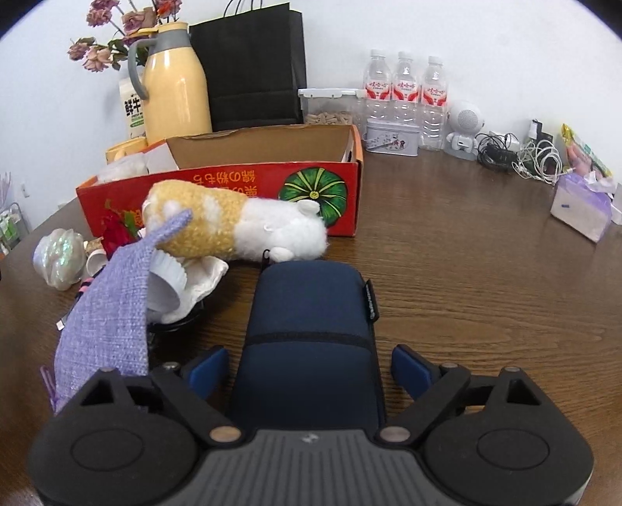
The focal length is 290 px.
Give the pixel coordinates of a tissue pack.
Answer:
[583,210]

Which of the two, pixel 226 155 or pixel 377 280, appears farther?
pixel 226 155

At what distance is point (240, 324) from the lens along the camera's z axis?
7.32 inches

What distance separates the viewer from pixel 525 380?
70mm

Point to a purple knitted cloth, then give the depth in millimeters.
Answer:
[113,307], 111 millimeters

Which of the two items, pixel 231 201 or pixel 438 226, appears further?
pixel 438 226

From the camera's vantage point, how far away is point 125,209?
10.24 inches

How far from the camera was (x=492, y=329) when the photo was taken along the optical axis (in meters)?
0.173

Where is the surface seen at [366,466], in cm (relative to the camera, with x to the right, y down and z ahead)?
(1.0, 3.5, 4.6)

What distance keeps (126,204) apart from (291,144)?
0.876 ft

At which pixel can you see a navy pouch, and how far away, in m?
[311, 331], 0.127 m

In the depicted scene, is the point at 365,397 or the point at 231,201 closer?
the point at 365,397

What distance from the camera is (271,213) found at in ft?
0.630

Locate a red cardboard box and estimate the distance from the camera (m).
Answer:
(233, 182), 0.233 m

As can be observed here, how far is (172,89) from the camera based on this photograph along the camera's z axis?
40.0 cm

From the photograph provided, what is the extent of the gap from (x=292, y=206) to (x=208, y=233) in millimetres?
63

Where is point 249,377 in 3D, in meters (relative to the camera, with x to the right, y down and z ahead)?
(-0.025, 0.039, 0.112)

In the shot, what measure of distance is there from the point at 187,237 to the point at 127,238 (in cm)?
8.7

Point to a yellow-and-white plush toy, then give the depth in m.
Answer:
(233, 224), 0.182 m

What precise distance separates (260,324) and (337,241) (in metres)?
0.150

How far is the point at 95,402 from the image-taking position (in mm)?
64

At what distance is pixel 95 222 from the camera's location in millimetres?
277
